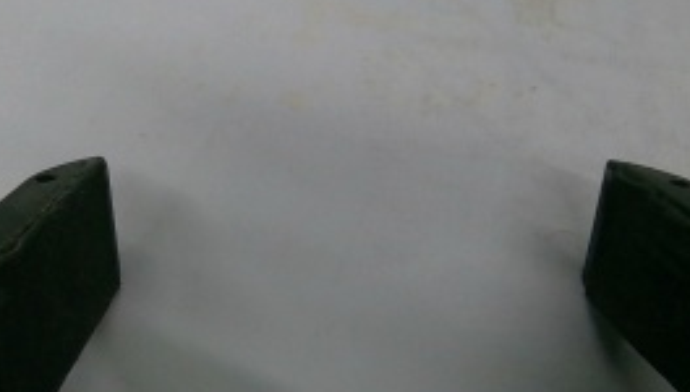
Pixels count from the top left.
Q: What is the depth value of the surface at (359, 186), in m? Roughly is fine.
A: 0.11 metres
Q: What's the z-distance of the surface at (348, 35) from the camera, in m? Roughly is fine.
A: 0.13 metres
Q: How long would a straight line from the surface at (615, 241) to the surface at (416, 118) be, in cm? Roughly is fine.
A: 5 centimetres
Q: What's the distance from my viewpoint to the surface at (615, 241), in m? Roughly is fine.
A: 0.09 metres
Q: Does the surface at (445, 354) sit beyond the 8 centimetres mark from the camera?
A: yes
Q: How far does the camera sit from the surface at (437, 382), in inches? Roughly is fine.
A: 4 inches
